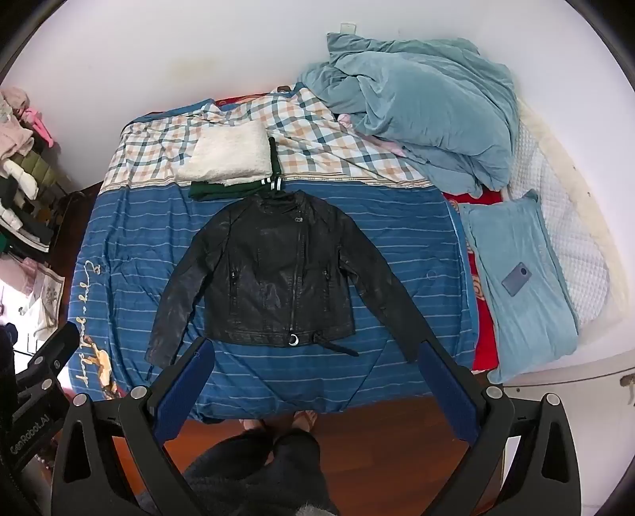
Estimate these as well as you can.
How far does the camera sit from the pillow at (520, 286) (mm)? Number only.

637

Tell me the distance between the camera and point (122, 355). Give it in mm. Number only.

533

Say the depth of point (493, 126). Give it in mm. Number only.

577

Which is farther out, point (508, 348) or point (484, 208)?

point (484, 208)

Which is the closer of the two, point (337, 150) or point (391, 364)?

point (391, 364)

For the log: distance between point (391, 364) and the pillow at (520, 286) (mm)? Number only.

553

